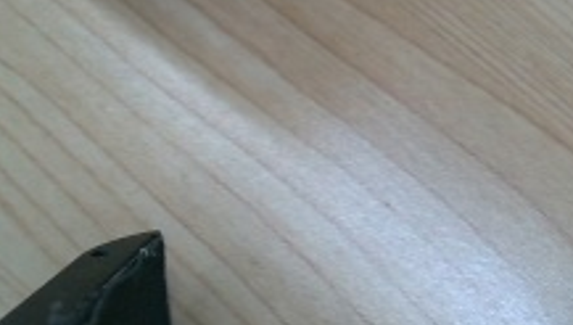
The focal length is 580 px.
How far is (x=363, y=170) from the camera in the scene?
109 mm

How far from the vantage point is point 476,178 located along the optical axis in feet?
0.347

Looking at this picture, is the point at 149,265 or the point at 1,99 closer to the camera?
the point at 149,265

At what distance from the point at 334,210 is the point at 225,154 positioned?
0.078 ft

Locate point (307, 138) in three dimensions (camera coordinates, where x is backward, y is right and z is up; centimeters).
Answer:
(-11.3, 0.4, 0.4)

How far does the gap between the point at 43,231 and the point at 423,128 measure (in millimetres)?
74

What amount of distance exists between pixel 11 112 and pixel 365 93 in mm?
70

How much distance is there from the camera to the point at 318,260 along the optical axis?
0.104 metres

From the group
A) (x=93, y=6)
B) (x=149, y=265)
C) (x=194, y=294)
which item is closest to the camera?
(x=149, y=265)

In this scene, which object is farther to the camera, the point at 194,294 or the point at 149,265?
the point at 194,294

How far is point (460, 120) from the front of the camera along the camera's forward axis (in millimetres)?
111

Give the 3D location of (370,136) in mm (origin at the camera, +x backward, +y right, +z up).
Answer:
(-111, 17, 5)

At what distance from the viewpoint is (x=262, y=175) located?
111 millimetres

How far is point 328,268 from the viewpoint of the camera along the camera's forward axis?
0.103 m

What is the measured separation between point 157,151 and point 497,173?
0.215 ft

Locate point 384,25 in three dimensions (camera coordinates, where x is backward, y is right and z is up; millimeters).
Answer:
(-120, 21, 28)

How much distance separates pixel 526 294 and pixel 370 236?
1.18 inches

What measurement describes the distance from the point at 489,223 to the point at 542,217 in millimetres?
10

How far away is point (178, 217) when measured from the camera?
11.0 cm

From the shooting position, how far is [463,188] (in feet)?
0.346

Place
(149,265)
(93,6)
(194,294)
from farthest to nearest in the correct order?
(93,6), (194,294), (149,265)

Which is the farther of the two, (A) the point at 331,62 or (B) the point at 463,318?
(A) the point at 331,62

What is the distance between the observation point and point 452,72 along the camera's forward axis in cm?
11.5
